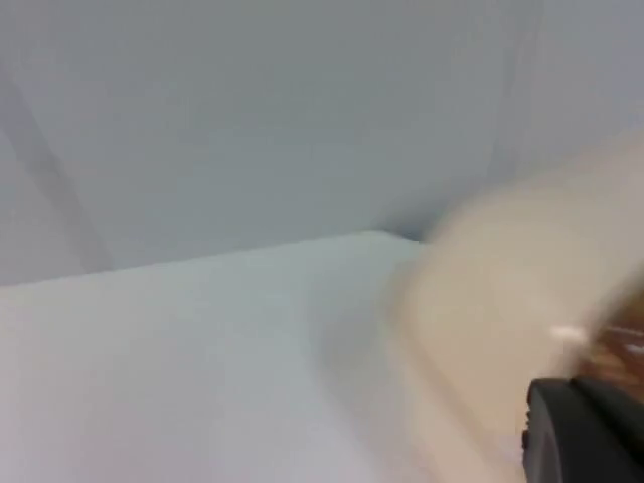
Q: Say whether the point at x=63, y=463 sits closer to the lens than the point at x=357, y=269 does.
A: Yes.
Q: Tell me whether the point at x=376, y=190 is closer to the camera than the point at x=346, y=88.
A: No.
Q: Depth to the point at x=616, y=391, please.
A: 10.8 centimetres.
